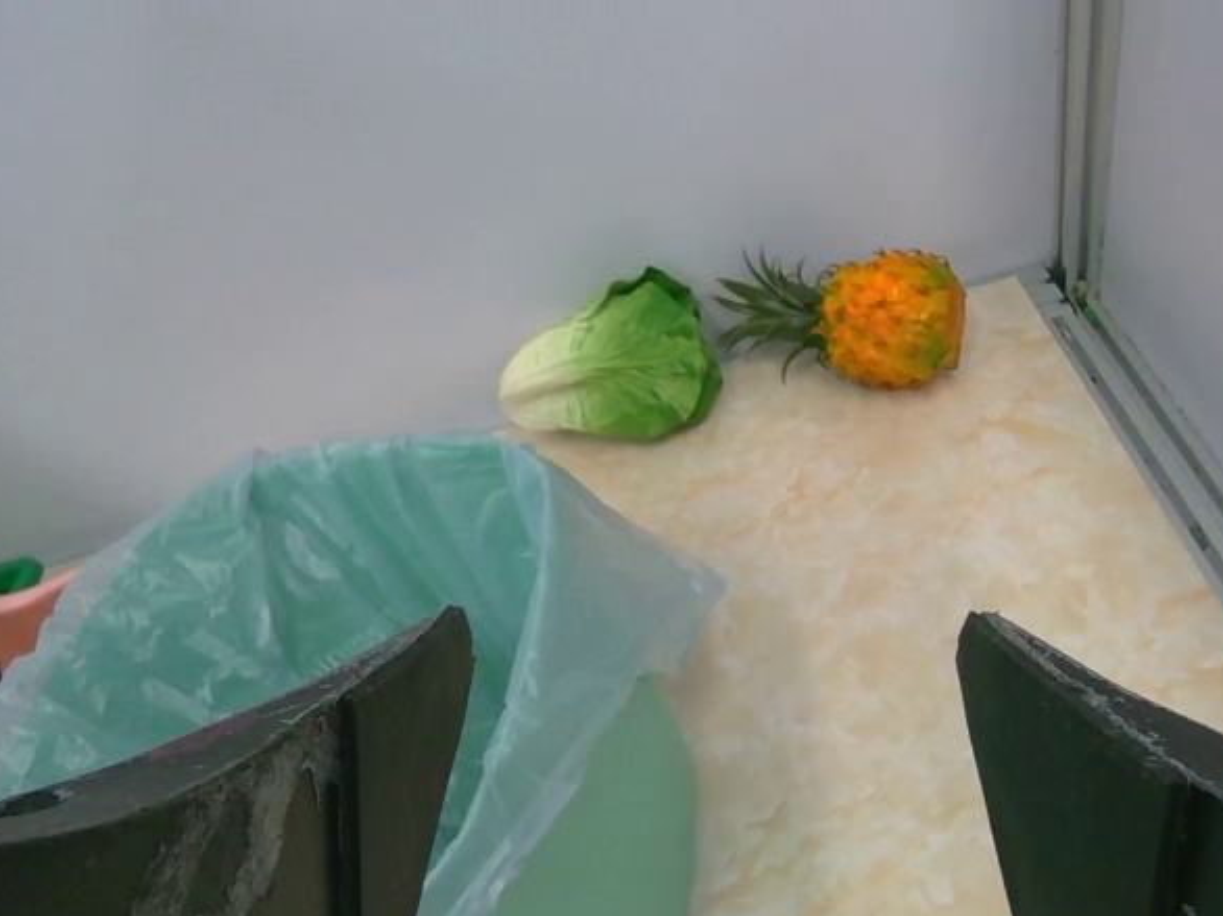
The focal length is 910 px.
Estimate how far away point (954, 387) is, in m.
0.70
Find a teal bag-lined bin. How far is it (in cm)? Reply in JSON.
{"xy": [322, 547], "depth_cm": 42.2}
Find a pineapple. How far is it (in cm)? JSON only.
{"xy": [875, 318], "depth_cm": 64.4}
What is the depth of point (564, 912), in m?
0.37
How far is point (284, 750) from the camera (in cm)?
8.7
